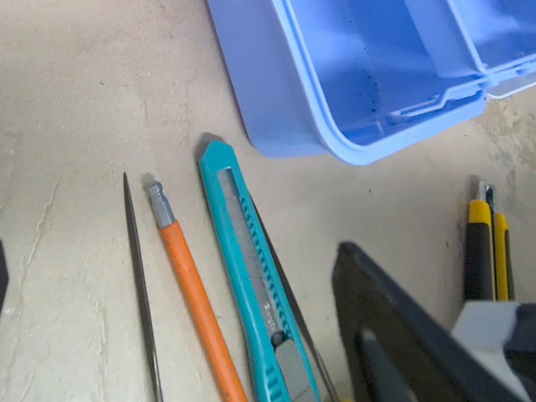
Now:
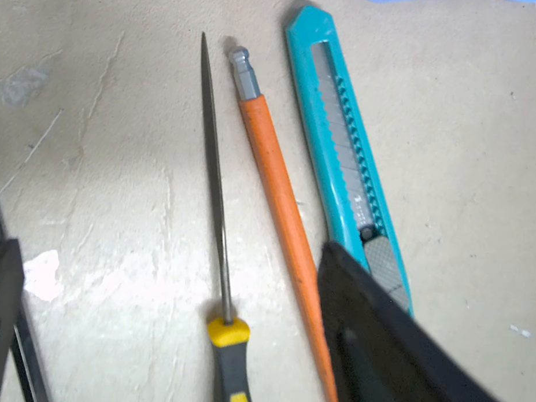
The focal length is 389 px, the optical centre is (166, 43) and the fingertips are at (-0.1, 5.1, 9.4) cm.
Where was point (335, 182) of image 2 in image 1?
[246, 293]
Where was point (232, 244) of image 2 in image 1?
[164, 369]
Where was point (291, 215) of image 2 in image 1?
[212, 328]
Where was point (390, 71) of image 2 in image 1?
[275, 185]
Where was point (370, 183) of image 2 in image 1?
[275, 290]
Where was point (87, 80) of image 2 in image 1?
[26, 229]
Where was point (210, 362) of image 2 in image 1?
out of view
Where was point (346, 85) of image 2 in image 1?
[248, 203]
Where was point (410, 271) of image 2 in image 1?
[321, 370]
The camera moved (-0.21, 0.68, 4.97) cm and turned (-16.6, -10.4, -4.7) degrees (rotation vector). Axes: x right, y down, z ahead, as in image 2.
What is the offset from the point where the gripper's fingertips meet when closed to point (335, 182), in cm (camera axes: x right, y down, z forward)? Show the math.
Same point in image 1: (246, 293)
Lens distortion: small
With the camera's turn undone = (246, 293) rotated by (16.6, 10.4, 4.7) degrees = (293, 171)
Disparity in x = 293 − 335 = -42 px
Pixels from centre = 293 − 166 = 127 px
Depth = (focal length × move right − pixels from centre × move ahead) / disparity = (389 × (-0.21) − 127 × 4.97) / (-42) = (-81.69 − 631.19) / (-42) = -712.88 / (-42) = 17.0 cm
Right of the camera ≈ 7.4 cm
Down from the camera ≈ 5.7 cm
From the fingertips = (right, down, depth) − fingertips = (7.4, 5.7, 17.0) − (-0.1, 5.1, 9.4) = (7.5, 0.6, 7.6) cm
Is that point where the fingertips would close? no
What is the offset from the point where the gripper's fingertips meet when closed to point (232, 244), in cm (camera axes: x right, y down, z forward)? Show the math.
Same point in image 1: (164, 369)
Lens distortion: small, but non-square pixels can throw off triangulation
Depth by eye ≈ 17.2 cm
Right of the camera ≈ 3.0 cm
Down from the camera ≈ 8.3 cm
From the fingertips = (right, down, depth) − fingertips = (3.0, 8.3, 17.2) − (-0.1, 5.1, 9.4) = (3.1, 3.2, 7.8) cm
Is that point where the fingertips would close? no
